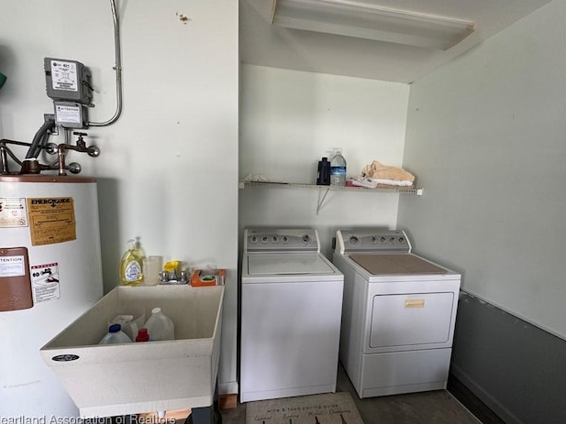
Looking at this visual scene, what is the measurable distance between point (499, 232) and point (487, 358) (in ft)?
2.63

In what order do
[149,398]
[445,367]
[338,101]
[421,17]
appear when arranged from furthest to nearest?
[338,101] > [445,367] > [421,17] > [149,398]

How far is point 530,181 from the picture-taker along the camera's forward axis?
1289 mm

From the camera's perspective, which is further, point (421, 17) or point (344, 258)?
point (344, 258)

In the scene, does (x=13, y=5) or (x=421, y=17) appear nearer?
(x=13, y=5)

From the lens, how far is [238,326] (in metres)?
1.59

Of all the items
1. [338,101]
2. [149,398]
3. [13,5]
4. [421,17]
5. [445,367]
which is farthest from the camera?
[338,101]

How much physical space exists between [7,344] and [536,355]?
2467 mm

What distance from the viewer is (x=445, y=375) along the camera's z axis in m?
1.64

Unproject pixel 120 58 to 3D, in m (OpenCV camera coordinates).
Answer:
(-0.82, -0.77, 1.20)

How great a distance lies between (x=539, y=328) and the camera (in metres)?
1.24

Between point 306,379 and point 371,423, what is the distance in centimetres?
43

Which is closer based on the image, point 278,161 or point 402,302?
point 402,302

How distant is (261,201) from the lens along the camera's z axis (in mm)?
2114

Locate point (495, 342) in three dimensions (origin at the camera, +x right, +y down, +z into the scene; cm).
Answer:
(128, 79, 145)

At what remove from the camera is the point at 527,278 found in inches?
51.2

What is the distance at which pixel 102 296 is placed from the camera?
1186mm

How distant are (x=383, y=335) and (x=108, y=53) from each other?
2.21 metres

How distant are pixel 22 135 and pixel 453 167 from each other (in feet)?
8.49

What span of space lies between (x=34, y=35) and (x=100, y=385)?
1.56 meters

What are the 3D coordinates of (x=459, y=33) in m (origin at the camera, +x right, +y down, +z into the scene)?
(1.05, -1.07, 1.44)

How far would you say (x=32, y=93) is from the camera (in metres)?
1.14

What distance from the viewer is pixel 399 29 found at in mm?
1414
